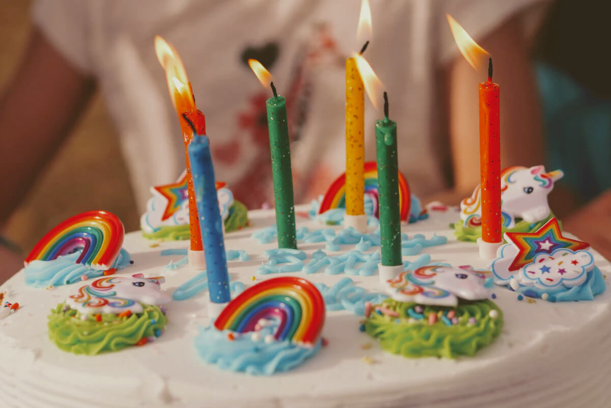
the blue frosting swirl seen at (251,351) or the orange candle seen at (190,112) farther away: orange candle
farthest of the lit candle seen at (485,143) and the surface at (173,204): surface at (173,204)
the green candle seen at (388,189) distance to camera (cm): 40.7
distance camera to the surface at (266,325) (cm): 38.3
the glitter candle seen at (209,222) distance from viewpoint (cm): 38.6
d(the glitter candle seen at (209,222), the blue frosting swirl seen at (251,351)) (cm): 4.6
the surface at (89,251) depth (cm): 45.7
